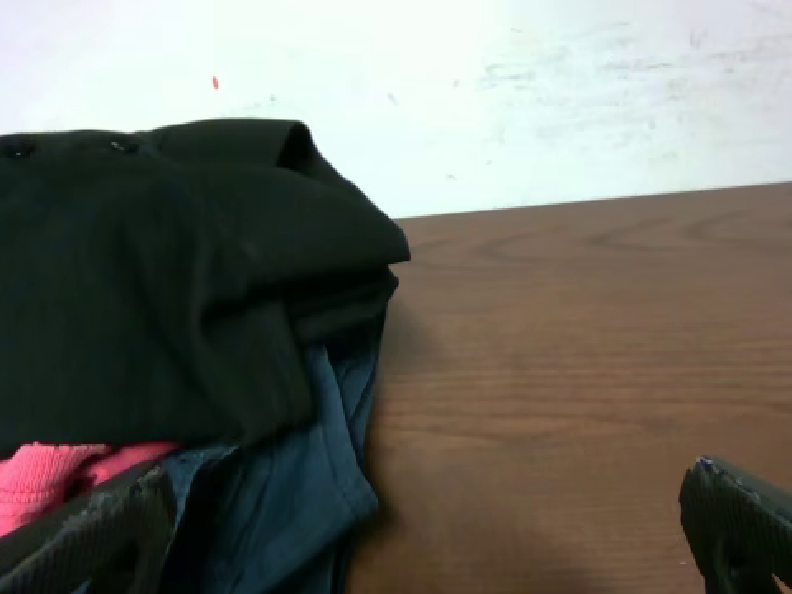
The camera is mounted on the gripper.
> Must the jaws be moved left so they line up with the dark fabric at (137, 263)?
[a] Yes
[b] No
[a] Yes
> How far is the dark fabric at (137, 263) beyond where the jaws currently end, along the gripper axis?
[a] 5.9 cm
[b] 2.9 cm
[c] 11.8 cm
[c] 11.8 cm
